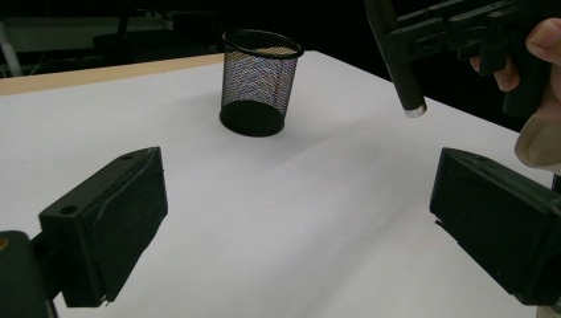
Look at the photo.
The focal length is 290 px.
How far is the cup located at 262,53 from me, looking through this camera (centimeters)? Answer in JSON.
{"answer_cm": 28.1}
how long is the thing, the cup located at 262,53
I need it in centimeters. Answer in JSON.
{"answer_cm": 12.8}
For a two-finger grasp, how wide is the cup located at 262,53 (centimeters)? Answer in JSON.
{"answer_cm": 7.5}
